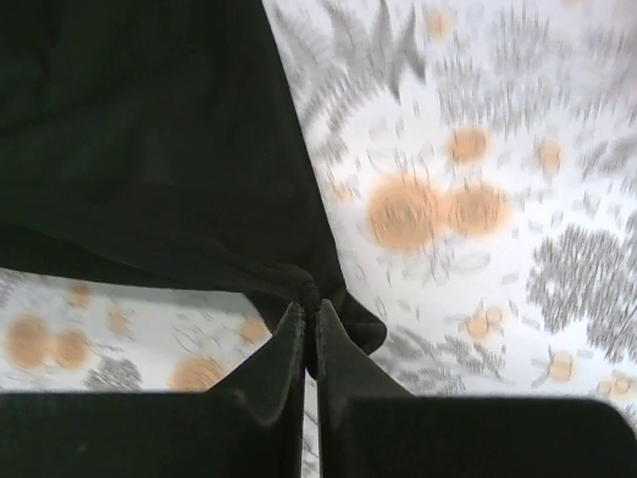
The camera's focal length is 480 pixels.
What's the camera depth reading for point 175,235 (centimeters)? 28.6 centimeters
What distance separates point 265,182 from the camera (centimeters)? 29.8 centimeters
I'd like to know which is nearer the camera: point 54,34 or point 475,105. point 475,105
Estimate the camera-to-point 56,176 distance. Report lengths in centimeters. 31.8 centimeters
